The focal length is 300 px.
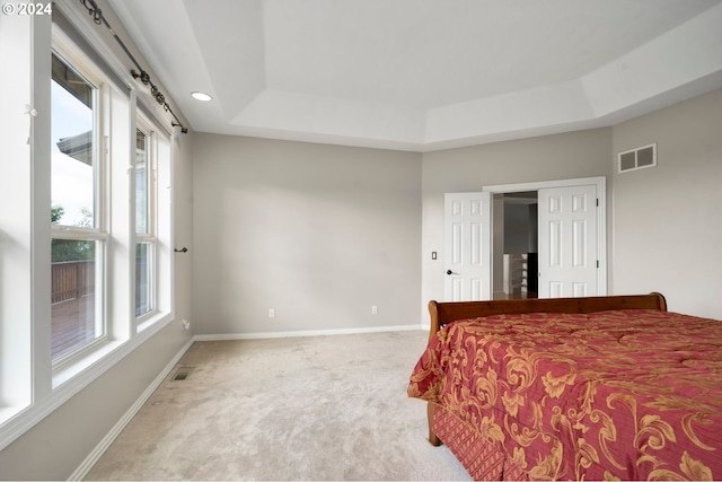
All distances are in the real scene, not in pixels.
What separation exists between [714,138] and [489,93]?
2.04 metres

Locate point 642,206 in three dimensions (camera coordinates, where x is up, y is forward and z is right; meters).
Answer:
(0.38, 3.27, 3.06)

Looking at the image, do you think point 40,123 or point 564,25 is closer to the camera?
point 40,123

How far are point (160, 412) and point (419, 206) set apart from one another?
3.68 m

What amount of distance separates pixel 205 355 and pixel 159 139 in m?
2.28

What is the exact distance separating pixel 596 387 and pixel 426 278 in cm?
344

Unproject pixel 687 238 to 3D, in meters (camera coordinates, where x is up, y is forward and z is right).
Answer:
(0.02, 2.89, 3.14)

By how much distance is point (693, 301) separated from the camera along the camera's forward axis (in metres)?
2.84

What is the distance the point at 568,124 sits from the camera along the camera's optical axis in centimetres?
348

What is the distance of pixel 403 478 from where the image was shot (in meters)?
1.56

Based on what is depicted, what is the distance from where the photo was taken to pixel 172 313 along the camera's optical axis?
2930 millimetres

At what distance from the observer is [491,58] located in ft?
9.38

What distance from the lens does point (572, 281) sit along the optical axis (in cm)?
373

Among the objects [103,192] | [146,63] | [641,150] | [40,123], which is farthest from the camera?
[641,150]

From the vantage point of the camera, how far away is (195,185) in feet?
12.4

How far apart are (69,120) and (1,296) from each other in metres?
1.03

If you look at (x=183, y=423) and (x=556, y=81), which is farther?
(x=556, y=81)

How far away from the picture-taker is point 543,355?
1.21 meters

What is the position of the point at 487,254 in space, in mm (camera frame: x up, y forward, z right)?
(-181, 4020, 1696)

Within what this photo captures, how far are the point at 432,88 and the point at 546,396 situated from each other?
10.7ft

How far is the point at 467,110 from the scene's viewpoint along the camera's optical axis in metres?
3.74

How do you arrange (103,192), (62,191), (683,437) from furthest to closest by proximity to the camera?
(103,192)
(62,191)
(683,437)

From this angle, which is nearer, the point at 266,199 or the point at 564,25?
the point at 564,25
